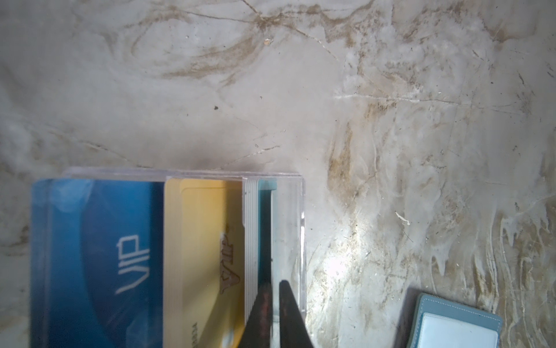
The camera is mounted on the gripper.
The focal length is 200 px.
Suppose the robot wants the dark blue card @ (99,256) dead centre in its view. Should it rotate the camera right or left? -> left
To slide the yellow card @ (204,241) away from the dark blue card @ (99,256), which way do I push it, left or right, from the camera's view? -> right
